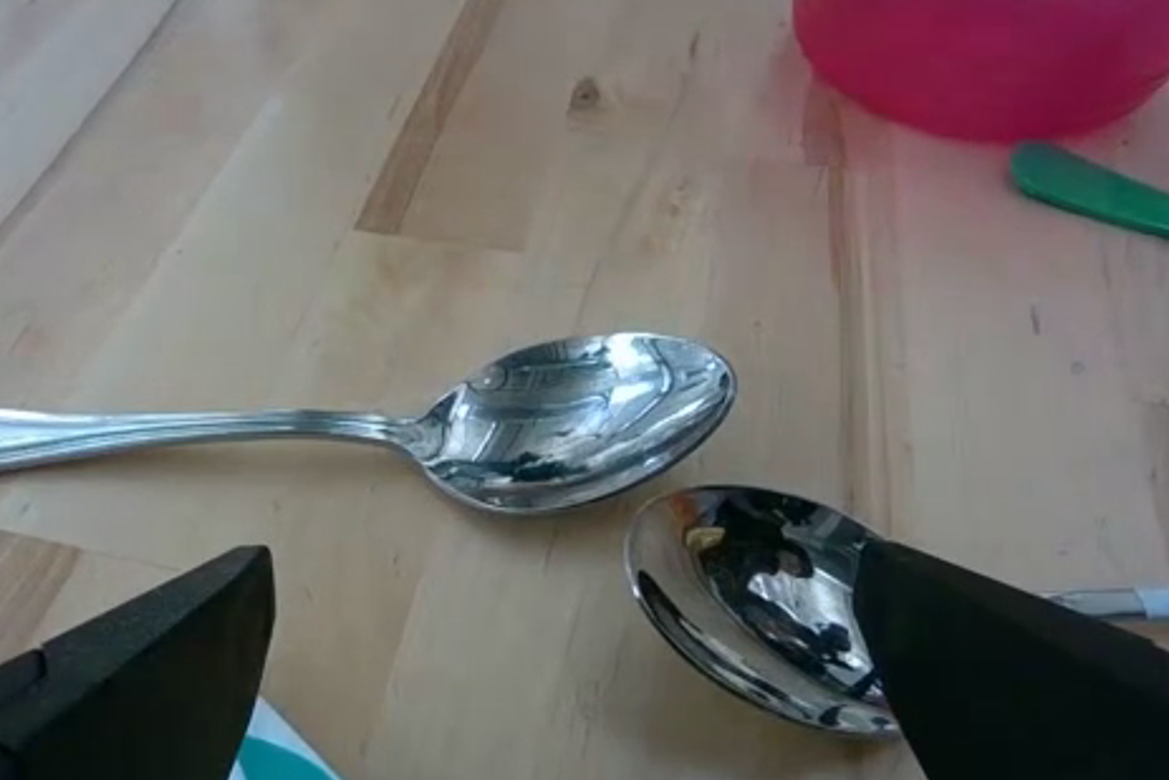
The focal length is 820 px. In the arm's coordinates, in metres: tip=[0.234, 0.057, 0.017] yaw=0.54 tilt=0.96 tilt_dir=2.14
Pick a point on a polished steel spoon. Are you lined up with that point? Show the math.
Polished steel spoon: at (566, 425)
Going straight down, the gripper lands at: (560, 674)
Offset right in the picture ≈ 0.003 m
Offset up in the picture ≈ 0.042 m
Picture right, in the arm's axes = (cos(yaw), sin(yaw)) = (cos(0.54), sin(0.54)) = (0.858, 0.514)
Picture up, in the arm's axes = (-sin(yaw), cos(yaw)) = (-0.514, 0.858)
Move = offset right × picture right + offset up × picture up = 0.003 × (0.858, 0.514) + 0.042 × (-0.514, 0.858) = (-0.019, 0.038) m
Target = tip + move = (0.234, 0.057) + (-0.019, 0.038) = (0.215, 0.095) m
Length of the move = √((-0.019)² + 0.038²) = 0.042 m
Lined up (within 0.02 m)? 0.042 ≥ 0.02, so no
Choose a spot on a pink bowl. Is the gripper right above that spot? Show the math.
Pink bowl: at (985, 56)
Going straight down, the gripper lands at: (560, 674)
Offset right in the picture ≈ 0.110 m
Offset up in the picture ≈ 0.141 m
Picture right, in the arm's axes = (cos(yaw), sin(yaw)) = (cos(0.54), sin(0.54)) = (0.858, 0.514)
Picture up, in the arm's axes = (-sin(yaw), cos(yaw)) = (-0.514, 0.858)
Move = offset right × picture right + offset up × picture up = 0.110 × (0.858, 0.514) + 0.141 × (-0.514, 0.858) = (0.022, 0.178) m
Target = tip + move = (0.234, 0.057) + (0.022, 0.178) = (0.256, 0.235) m
Length of the move = √(0.022² + 0.178²) = 0.179 m
Lined up (within 0.02 m)? 0.179 ≥ 0.02, so no
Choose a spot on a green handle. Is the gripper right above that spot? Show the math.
Green handle: at (1059, 177)
Going straight down, the gripper lands at: (560, 674)
Offset right in the picture ≈ 0.133 m
Offset up in the picture ≈ 0.124 m
Picture right, in the arm's axes = (cos(yaw), sin(yaw)) = (cos(0.54), sin(0.54)) = (0.858, 0.514)
Picture up, in the arm's axes = (-sin(yaw), cos(yaw)) = (-0.514, 0.858)
Move = offset right × picture right + offset up × picture up = 0.133 × (0.858, 0.514) + 0.124 × (-0.514, 0.858) = (0.050, 0.175) m
Target = tip + move = (0.234, 0.057) + (0.050, 0.175) = (0.284, 0.232) m
Length of the move = √(0.050² + 0.175²) = 0.182 m
Lined up (within 0.02 m)? 0.182 ≥ 0.02, so no
